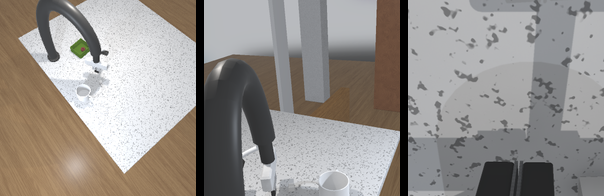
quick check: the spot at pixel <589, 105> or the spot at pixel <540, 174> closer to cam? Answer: the spot at pixel <540, 174>
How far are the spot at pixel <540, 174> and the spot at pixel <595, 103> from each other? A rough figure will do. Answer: 5 centimeters
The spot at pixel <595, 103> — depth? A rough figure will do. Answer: 14 centimeters
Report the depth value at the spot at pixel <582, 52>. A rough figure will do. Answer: 12 centimeters
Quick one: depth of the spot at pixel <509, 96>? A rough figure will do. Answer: 14 centimeters
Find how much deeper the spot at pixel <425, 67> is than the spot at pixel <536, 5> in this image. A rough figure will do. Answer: 2 centimeters
